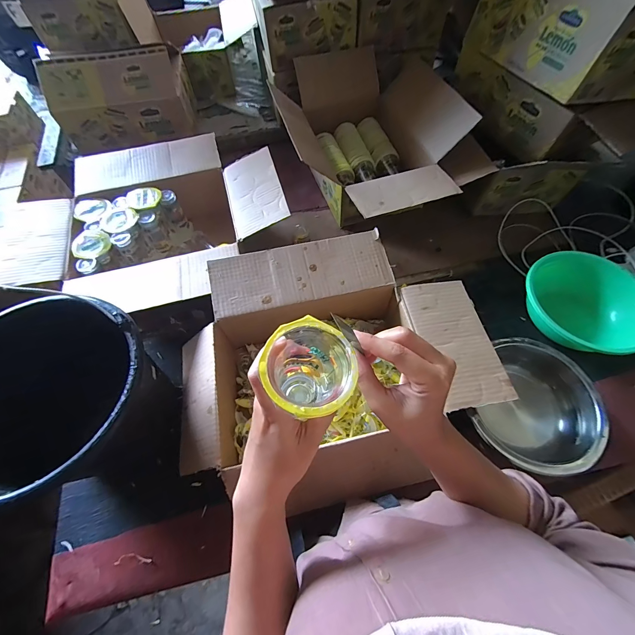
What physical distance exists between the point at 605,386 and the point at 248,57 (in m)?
1.514

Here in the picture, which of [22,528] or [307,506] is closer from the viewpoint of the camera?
[307,506]

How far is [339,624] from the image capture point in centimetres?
20.0

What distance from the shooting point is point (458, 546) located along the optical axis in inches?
9.15

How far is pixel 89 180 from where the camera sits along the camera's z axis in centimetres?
70.5

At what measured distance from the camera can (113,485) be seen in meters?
0.534

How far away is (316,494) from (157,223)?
643 millimetres

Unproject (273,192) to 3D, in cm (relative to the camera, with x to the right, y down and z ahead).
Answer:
(-9.4, -26.5, 63.9)

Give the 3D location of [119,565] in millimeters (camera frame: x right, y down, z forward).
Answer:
(-313, 391, 479)

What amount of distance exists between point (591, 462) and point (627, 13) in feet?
2.285

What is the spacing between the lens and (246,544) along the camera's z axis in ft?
0.813

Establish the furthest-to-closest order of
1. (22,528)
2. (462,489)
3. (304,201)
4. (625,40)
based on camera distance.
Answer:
(22,528) → (304,201) → (625,40) → (462,489)

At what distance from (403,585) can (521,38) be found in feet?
3.008

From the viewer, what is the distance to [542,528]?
278 mm

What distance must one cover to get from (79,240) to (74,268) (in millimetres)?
71

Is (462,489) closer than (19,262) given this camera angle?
Yes

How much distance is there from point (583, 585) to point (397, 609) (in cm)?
11.5

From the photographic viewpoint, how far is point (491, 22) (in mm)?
649

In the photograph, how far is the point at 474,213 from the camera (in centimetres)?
75.8

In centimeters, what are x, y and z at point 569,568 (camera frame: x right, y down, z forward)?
(16.6, 16.5, 20.0)

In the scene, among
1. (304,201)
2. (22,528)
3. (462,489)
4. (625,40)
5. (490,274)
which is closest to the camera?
(462,489)

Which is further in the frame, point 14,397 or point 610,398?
point 610,398

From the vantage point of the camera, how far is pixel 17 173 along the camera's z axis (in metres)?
1.370
